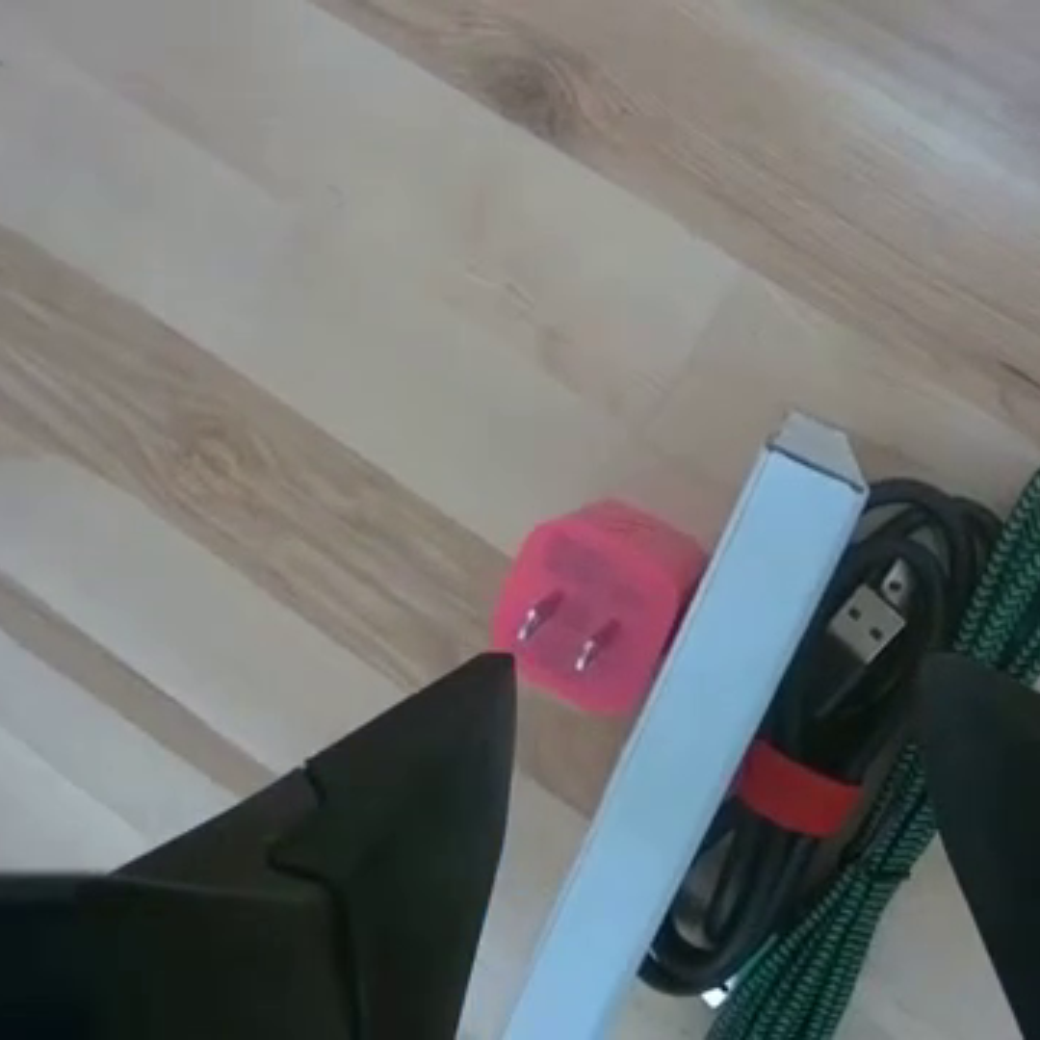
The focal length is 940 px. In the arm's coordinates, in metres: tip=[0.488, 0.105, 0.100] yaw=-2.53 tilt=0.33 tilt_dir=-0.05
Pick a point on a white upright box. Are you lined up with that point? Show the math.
White upright box: at (671, 767)
Going straight down, the gripper lands at: (747, 638)
Error right in the picture ~ -0.011 m
Error up in the picture ~ -0.019 m
Picture right, in the arm's axes = (cos(yaw), sin(yaw)) = (cos(-2.53), sin(-2.53)) = (-0.819, -0.574)
Picture up, in the arm's axes = (-sin(yaw), cos(yaw)) = (0.574, -0.819)
Move = error right * picture right + error up * picture up = -0.011 * (-0.819, -0.574) + (-0.019) * (0.574, -0.819) = (-0.002, 0.022) m
Goal = tip + move = (0.488, 0.105) + (-0.002, 0.022) = (0.486, 0.127) m
Distance to move = sqrt((-0.002)**2 + 0.022**2) = 0.022 m
Lined up (within 0.02 m)? 0.022 >= 0.02, so no
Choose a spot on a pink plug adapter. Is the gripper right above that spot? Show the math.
Pink plug adapter: at (596, 605)
Going straight down, the gripper lands at: (747, 638)
Error right in the picture ~ -0.037 m
Error up in the picture ~ -0.009 m, after correcting for the viewing angle (in raw pixels, the point is above the landing spot)
Picture right, in the arm's axes = (cos(yaw), sin(yaw)) = (cos(-2.53), sin(-2.53)) = (-0.819, -0.574)
Picture up, in the arm's axes = (-sin(yaw), cos(yaw)) = (0.574, -0.819)
Move = error right * picture right + error up * picture up = -0.037 * (-0.819, -0.574) + (-0.009) * (0.574, -0.819) = (0.025, 0.029) m
Goal = tip + move = (0.488, 0.105) + (0.025, 0.029) = (0.513, 0.134) m
Distance to move = sqrt(0.025**2 + 0.029**2) = 0.038 m
Lined up (within 0.02 m)? 0.038 >= 0.02, so no
